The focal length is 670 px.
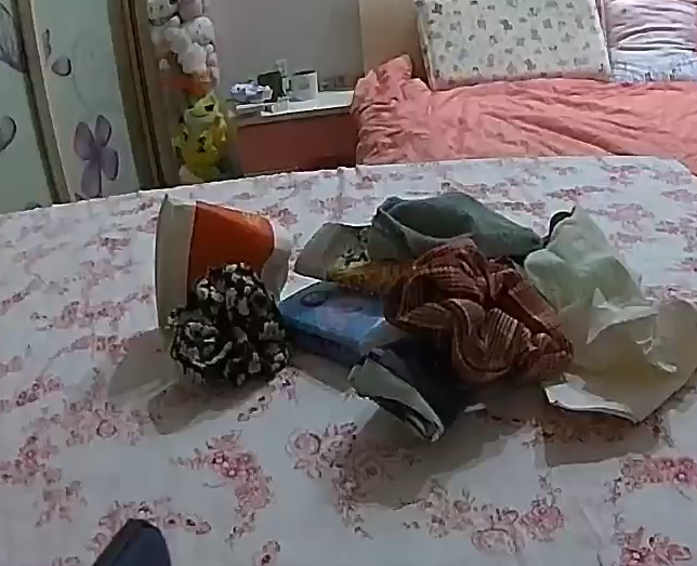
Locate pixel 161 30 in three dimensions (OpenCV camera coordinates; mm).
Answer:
(-697, -916, 2240)

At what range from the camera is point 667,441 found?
285mm

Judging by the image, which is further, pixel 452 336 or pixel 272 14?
pixel 272 14

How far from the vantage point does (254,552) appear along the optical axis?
0.851ft

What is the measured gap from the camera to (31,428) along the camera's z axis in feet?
1.152

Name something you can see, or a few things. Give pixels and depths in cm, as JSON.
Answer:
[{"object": "red-brown scrunchie", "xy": [483, 314], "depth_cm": 31.5}, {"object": "orange-and-white paper cup", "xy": [213, 255], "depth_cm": 40.1}, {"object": "floral tablecloth", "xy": [17, 460], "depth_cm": 32.6}, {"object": "blue packet", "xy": [333, 319], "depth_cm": 37.9}]

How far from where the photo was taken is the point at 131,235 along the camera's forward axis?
60.0cm

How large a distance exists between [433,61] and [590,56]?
56.2 cm

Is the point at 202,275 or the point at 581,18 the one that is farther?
the point at 581,18

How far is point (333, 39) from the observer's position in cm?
244.7

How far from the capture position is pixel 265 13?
2404mm

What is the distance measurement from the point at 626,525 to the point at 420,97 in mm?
1886

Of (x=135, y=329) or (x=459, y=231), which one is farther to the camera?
(x=135, y=329)

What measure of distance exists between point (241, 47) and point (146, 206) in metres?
1.991

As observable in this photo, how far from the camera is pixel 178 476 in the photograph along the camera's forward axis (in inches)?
12.01

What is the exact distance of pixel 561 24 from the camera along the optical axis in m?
2.166

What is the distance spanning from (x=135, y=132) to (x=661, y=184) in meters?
2.228

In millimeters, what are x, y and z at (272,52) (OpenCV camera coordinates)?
(-313, -892, 2471)
